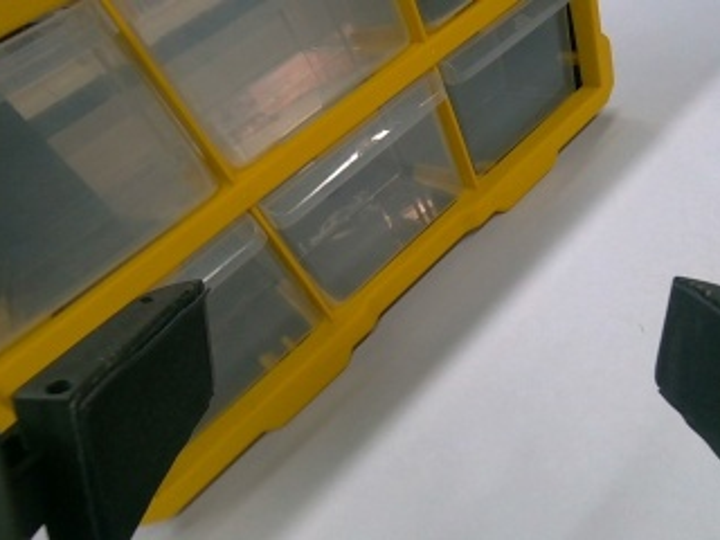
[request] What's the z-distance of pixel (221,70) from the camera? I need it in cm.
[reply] 20.1 cm
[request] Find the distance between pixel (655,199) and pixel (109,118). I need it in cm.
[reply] 27.2 cm
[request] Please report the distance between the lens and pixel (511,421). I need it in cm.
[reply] 21.1 cm
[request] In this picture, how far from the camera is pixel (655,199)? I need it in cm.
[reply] 26.5 cm
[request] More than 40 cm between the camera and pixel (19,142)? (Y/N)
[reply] N
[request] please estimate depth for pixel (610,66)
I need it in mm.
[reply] 323 mm
